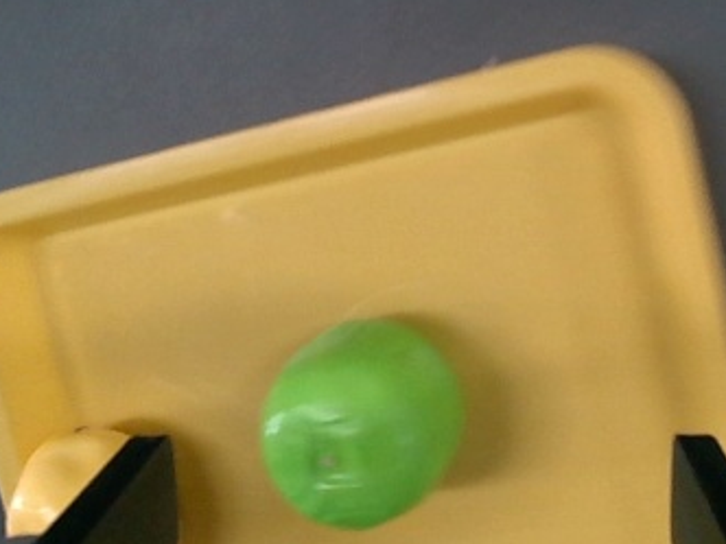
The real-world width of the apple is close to 7.9 cm.
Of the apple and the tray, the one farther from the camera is the tray.
